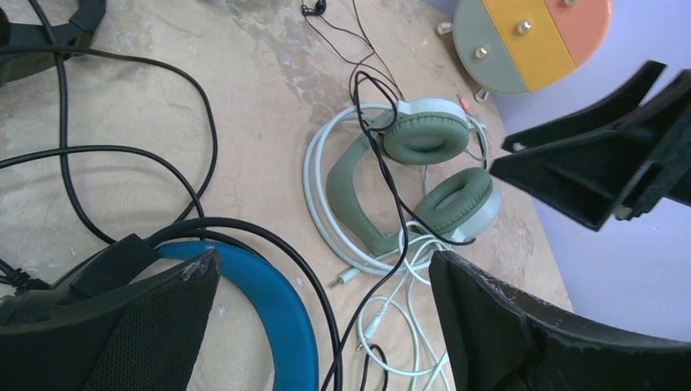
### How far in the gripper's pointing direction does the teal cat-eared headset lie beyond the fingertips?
0.245 m along the approach axis.

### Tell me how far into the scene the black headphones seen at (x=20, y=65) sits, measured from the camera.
0.188 m.

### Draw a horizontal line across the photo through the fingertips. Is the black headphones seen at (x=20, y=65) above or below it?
In the photo, the black headphones seen at (x=20, y=65) is above the fingertips.

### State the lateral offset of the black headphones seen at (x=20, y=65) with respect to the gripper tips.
Should be 0.171 m left.

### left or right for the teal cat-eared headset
Right, no doubt.

